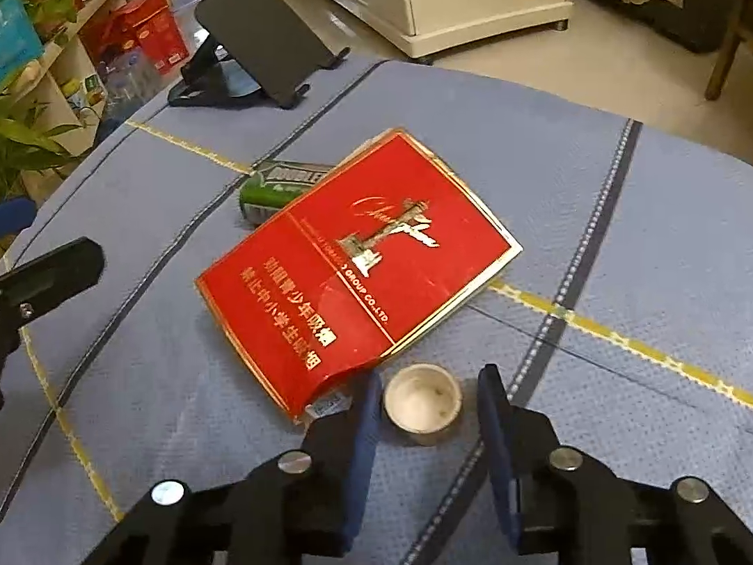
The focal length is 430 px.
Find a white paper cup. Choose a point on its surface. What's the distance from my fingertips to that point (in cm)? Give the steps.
Where the fingertips would meet: pixel (429, 388), depth: about 12.9 cm
White paper cup: pixel (422, 398), depth: about 12.1 cm
Ahead = object depth - fingertip depth = 12.1 - 12.9 = -0.8 cm
Right of the fingertips: about -0.2 cm
Down from the fingertips: about 0.1 cm
Total distance = sqrt(ahead^2 + right^2 + down^2) = sqrt((-0.8)^2 + (-0.2)^2 + 0.1^2) = 0.8 cm
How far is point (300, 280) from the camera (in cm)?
12.4
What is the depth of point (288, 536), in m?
0.060
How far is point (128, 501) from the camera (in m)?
0.111
